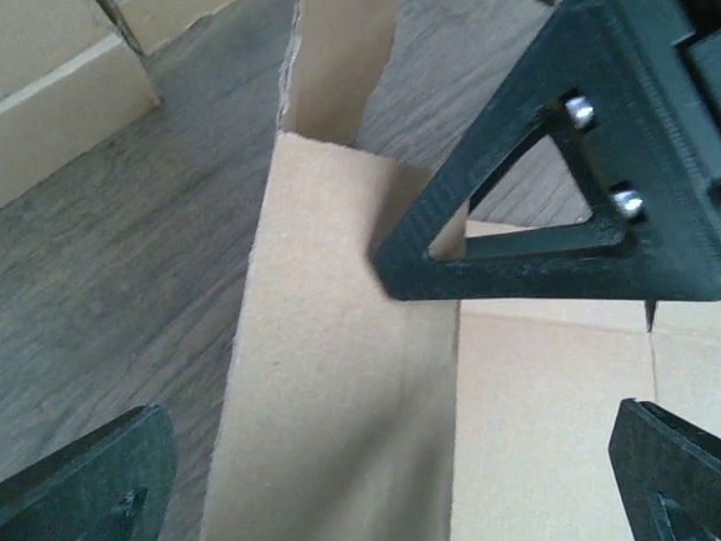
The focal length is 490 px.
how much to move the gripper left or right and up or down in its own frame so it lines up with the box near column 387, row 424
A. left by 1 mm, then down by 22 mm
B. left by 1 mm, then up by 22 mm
A. left by 1 mm, then down by 22 mm
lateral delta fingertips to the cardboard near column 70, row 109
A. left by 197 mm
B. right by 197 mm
A. left by 197 mm
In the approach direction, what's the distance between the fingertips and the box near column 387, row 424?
25 mm
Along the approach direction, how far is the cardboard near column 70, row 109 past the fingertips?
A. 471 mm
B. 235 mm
B. 235 mm
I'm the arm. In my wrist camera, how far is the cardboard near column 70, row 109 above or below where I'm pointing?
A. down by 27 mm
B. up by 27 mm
B. up by 27 mm
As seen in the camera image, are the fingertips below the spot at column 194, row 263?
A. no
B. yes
B. yes
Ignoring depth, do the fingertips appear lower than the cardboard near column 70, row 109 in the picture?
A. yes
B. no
A. yes
